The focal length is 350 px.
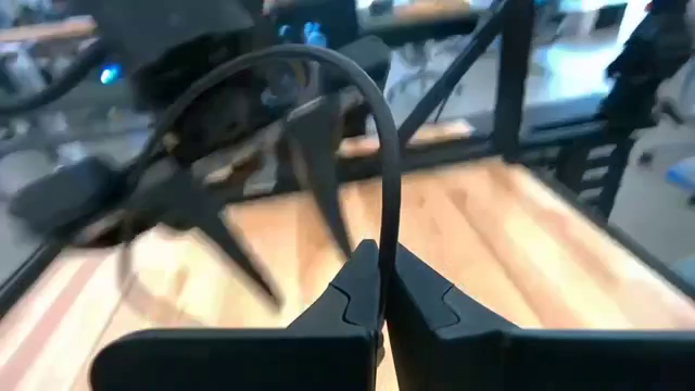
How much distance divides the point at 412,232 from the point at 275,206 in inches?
8.69

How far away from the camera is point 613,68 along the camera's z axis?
60.9 cm

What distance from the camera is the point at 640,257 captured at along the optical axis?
1.223 feet

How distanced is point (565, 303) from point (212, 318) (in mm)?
360

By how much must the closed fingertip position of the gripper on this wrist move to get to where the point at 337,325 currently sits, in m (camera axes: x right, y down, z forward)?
(-0.012, 0.002, -0.051)

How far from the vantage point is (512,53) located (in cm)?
51.1

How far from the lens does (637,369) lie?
36 millimetres

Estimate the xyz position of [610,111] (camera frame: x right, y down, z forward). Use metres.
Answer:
(0.463, -0.156, 0.619)

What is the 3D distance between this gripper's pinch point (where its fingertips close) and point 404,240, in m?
0.346

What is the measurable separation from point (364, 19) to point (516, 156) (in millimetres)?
519

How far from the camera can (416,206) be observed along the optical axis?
1.665ft

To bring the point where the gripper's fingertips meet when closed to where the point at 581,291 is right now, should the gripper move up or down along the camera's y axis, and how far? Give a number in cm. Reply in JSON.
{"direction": "down", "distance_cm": 7.3}

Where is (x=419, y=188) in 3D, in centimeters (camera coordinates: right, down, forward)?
(10.8, -1.6, 55.0)

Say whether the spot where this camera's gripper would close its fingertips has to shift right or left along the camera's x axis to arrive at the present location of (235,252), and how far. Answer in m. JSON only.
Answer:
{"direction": "left", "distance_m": 0.062}

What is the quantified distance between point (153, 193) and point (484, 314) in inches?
5.63

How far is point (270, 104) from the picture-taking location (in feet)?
0.587

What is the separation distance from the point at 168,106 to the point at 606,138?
2.244 ft

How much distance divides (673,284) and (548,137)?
1.033 ft

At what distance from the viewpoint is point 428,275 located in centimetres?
8.0

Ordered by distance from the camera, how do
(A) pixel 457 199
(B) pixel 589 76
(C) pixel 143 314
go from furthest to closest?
(B) pixel 589 76, (A) pixel 457 199, (C) pixel 143 314

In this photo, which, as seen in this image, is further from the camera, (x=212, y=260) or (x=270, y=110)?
(x=212, y=260)

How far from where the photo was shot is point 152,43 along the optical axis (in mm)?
130

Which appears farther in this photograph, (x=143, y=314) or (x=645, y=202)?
(x=645, y=202)

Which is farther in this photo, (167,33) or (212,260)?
(212,260)

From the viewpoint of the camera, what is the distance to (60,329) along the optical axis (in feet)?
1.280

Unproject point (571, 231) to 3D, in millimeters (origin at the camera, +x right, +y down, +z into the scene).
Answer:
(268, 40, 423)

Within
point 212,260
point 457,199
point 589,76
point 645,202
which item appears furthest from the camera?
point 589,76
